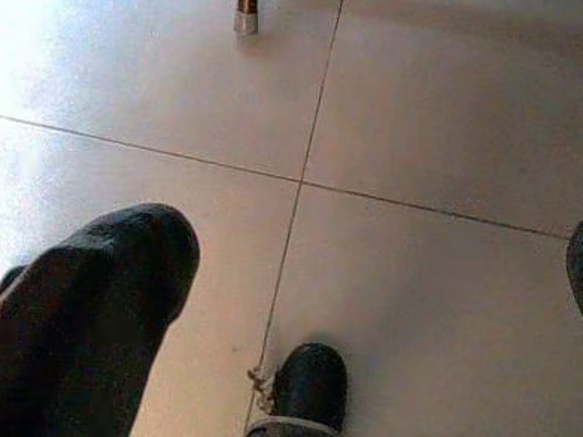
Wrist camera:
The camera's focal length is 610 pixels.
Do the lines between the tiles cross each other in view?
Yes, they do.

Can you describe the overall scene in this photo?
The photo looks down at a pale tiled floor with thin dark lines between the tiles. Dark, rounded shapes come in from the left, bottom and right edges, and the bottom one has a small tan, crumpled bit beside it. At the top there is the end of a brown leg-like object with a light tip.

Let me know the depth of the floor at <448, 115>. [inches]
Roughly 24.4 inches.

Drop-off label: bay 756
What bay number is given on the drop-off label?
Bay 756

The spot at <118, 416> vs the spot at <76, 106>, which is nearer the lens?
The spot at <118, 416>.

